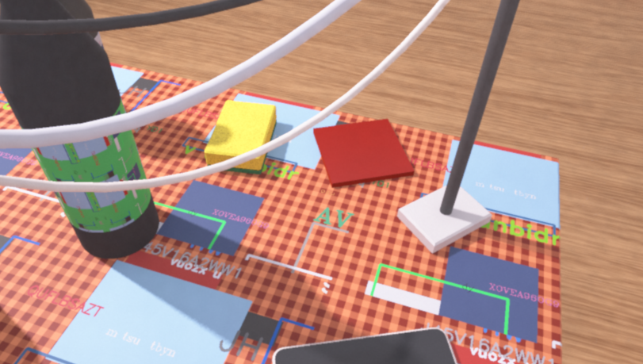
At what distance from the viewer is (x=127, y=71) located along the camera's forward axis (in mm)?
688

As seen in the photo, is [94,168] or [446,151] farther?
[446,151]

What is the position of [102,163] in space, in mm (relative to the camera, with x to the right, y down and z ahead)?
(-172, -14, 398)

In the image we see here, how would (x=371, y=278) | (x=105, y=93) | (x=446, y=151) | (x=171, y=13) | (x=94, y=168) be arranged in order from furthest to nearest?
(x=446, y=151) > (x=371, y=278) > (x=94, y=168) > (x=105, y=93) > (x=171, y=13)

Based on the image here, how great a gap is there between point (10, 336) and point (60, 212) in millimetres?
136

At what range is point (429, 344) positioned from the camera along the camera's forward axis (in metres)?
0.415

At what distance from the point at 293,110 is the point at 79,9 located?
0.260 meters

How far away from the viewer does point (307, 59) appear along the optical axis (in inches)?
79.79

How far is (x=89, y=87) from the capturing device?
0.356 metres

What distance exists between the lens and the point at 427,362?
405mm

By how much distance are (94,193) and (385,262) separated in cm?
26.4

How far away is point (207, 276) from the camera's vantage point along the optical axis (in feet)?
1.524

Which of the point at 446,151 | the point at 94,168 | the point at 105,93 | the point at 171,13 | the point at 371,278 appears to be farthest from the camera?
the point at 446,151

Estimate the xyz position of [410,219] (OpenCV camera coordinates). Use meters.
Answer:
(0.087, 0.037, 0.500)

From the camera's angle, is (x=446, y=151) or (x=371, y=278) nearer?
(x=371, y=278)

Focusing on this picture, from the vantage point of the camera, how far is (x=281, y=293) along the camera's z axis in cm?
45.4

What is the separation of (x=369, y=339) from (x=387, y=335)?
15mm

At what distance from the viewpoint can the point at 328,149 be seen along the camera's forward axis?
0.579m

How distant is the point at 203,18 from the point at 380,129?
185.2 cm

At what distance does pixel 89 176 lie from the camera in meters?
0.399

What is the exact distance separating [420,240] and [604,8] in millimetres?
2418

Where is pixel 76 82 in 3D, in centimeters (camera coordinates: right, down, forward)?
(-16.9, -6.8, 34.8)
